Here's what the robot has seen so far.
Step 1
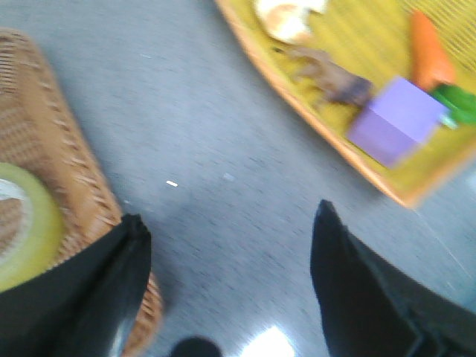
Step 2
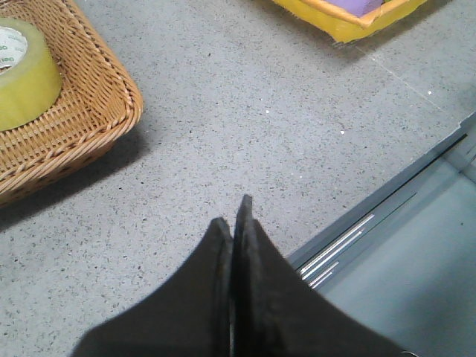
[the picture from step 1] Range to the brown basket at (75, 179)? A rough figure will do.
33 centimetres
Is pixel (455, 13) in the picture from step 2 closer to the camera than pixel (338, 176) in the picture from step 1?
no
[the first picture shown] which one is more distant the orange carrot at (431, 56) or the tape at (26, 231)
the orange carrot
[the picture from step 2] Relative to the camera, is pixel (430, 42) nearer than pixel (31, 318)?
no
